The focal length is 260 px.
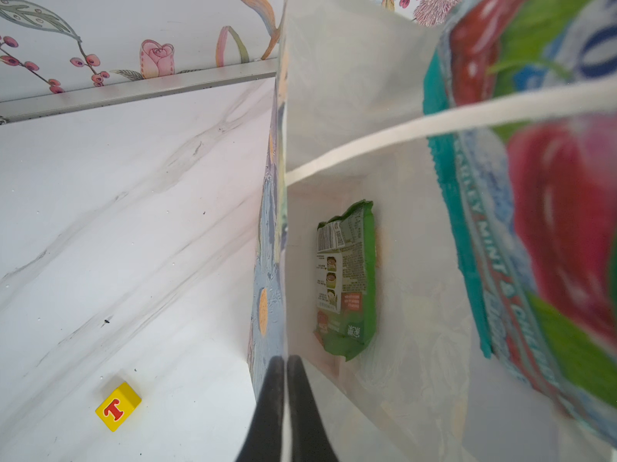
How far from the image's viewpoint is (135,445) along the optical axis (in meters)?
0.277

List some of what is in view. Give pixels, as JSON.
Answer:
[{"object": "open paper bag", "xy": [340, 79]}]

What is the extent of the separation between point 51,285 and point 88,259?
0.153ft

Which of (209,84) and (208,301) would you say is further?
(209,84)

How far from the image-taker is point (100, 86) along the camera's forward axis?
34.1 centimetres

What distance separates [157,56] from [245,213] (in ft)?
0.789

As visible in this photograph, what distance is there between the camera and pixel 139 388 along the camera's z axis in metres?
0.285

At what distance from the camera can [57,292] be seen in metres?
0.280

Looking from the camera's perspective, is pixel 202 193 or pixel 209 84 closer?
pixel 202 193

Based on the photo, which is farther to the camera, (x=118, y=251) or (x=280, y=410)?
(x=118, y=251)

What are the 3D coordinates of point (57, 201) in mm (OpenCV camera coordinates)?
(-313, -34, 294)

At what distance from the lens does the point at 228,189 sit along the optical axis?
341 mm

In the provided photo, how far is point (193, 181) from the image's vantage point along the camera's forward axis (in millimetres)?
332

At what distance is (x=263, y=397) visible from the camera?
74 millimetres

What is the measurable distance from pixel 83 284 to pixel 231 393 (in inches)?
8.41

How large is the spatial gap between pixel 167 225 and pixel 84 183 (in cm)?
11.7

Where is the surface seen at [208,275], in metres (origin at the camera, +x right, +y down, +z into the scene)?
(-0.127, 0.052, 0.319)

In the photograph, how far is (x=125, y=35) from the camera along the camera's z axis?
298mm
